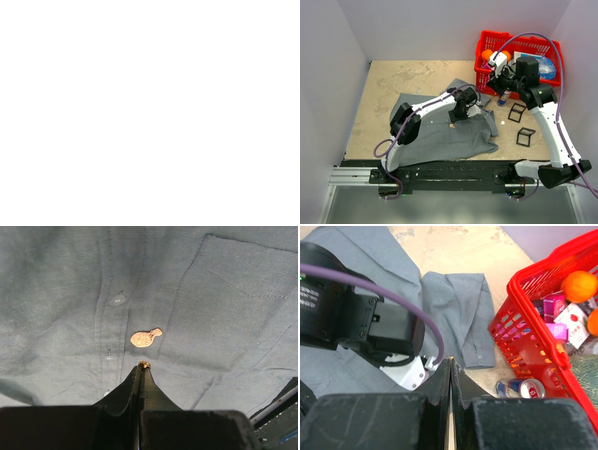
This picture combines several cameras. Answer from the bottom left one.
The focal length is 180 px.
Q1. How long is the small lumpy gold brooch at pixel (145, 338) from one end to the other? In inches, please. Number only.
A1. 1.3

